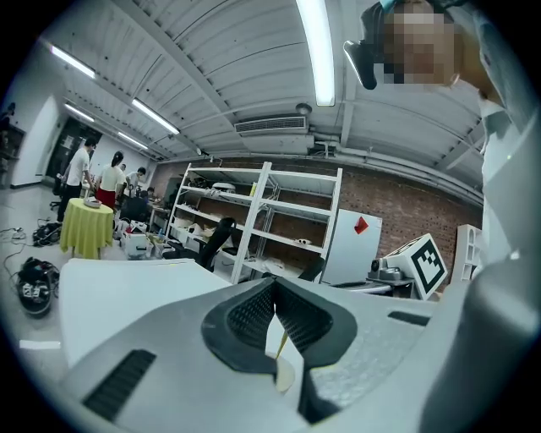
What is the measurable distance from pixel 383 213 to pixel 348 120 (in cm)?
152.9

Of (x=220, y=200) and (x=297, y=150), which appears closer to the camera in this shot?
(x=297, y=150)

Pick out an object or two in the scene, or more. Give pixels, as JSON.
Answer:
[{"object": "cup", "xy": [286, 370]}]

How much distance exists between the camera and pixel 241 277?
1.957 m

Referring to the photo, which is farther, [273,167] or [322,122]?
[273,167]

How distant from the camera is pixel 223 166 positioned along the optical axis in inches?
120.92

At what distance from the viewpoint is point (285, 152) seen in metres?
2.375

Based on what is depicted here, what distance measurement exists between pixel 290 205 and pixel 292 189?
755 mm

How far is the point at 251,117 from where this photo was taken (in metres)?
2.070

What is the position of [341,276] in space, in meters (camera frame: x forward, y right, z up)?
(1.255, 0.789, -0.695)

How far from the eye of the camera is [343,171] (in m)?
2.063

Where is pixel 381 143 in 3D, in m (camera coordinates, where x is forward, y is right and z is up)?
(1.624, 1.884, 1.221)

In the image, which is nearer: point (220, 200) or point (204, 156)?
point (220, 200)

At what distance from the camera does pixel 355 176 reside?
197.3cm

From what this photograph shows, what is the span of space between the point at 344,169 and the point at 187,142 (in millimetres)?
4177

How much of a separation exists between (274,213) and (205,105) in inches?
96.73

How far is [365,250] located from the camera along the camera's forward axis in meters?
1.211

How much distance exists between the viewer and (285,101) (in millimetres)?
1375
